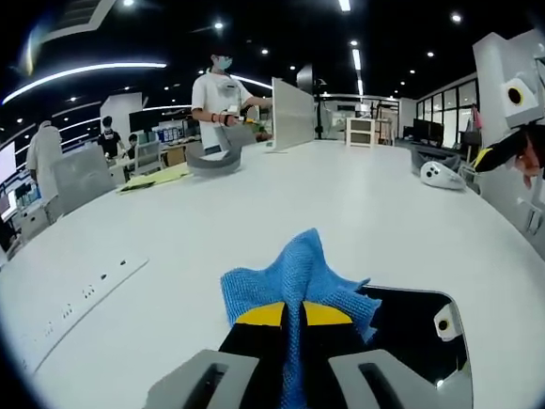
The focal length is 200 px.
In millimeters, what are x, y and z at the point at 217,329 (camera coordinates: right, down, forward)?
(-40, 86, 115)

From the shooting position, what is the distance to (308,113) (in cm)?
130.3

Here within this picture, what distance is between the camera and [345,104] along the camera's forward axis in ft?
17.744

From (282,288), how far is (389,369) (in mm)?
88

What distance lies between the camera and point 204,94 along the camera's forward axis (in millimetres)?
1223

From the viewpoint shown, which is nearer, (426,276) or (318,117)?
(426,276)

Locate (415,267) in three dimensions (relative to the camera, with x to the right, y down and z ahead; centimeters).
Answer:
(13.7, 5.9, 14.7)

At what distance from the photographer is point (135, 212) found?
338mm

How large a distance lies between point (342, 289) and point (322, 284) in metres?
0.016

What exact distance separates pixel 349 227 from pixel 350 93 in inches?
264.61

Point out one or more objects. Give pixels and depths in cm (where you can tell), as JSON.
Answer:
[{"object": "white table", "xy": [257, 203], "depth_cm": 32.6}, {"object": "dark rectangular mirror", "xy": [418, 339]}, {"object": "blue woven cleaning cloth", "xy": [302, 278], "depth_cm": 12.6}]

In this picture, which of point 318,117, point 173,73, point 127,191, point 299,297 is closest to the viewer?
point 299,297

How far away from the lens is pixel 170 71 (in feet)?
12.233

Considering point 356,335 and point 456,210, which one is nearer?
point 356,335

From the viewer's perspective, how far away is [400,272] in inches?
5.79

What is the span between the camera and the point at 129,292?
142 millimetres

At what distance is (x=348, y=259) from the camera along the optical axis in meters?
0.177

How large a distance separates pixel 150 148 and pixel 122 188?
7.659 ft
